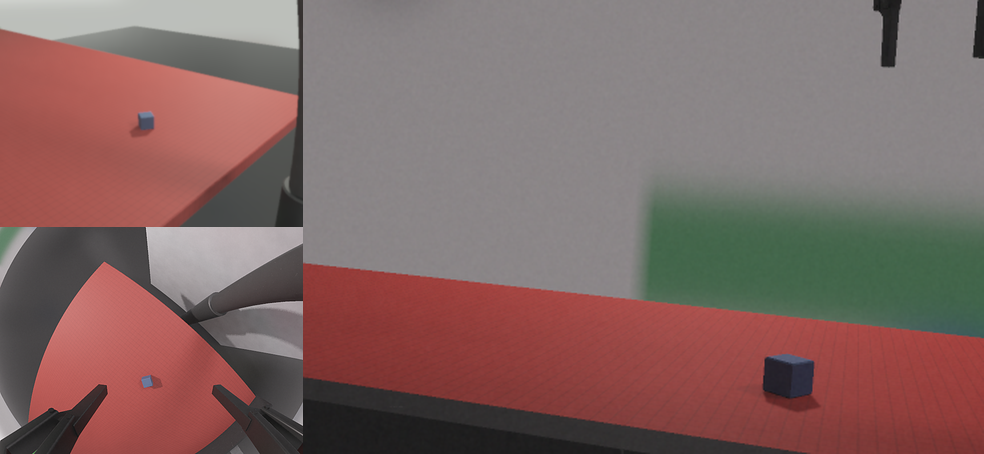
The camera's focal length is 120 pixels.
point <170, 267> or point <246, 393> farther away = Point <170, 267>.
point <164, 259>-the block @ <147, 381> closer to camera = The block @ <147, 381>.
point <126, 229> depth estimate = 110.4 cm.
